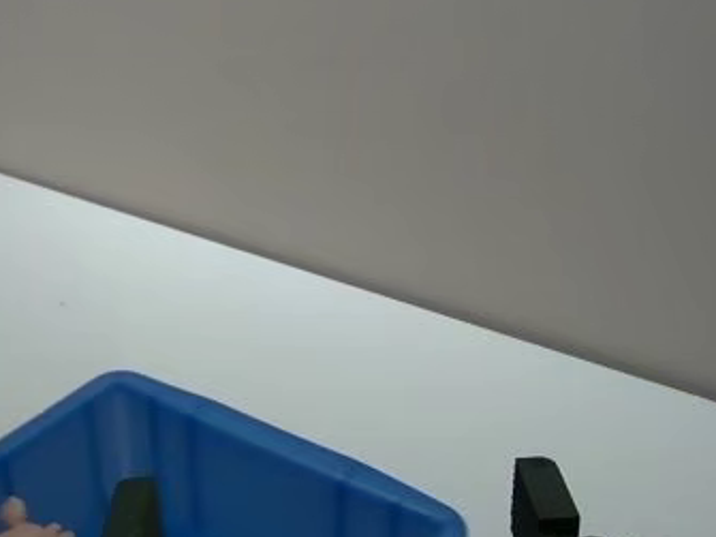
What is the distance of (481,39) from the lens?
1.599ft

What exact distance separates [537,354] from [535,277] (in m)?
0.048

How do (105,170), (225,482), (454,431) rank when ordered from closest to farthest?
(225,482) → (454,431) → (105,170)

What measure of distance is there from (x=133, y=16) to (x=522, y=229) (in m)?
0.317

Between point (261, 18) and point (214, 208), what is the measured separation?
15.6 centimetres

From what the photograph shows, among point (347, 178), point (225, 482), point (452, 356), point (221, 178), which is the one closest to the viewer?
point (225, 482)

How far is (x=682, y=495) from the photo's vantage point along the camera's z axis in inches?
16.74

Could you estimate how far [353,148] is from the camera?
559 millimetres

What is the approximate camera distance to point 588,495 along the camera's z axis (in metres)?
0.422

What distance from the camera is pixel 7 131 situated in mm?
723

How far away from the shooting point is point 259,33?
0.557 m

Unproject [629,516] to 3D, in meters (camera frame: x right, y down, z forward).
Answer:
(0.131, 0.120, 0.411)

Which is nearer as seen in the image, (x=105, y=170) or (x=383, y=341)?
(x=383, y=341)

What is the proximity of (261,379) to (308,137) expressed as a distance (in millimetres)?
174

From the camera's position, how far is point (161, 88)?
2.023 feet

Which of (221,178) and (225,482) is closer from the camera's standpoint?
(225,482)

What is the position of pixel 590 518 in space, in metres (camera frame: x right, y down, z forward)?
(0.112, 0.121, 0.409)

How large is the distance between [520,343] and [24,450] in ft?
1.034

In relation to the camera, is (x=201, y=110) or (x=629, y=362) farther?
(x=201, y=110)

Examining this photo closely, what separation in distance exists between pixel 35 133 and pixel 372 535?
0.522 metres

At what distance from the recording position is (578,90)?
1.553 feet

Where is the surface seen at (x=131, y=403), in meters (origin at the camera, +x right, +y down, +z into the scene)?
(-0.101, 0.060, 0.369)

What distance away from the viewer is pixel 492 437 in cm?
45.9
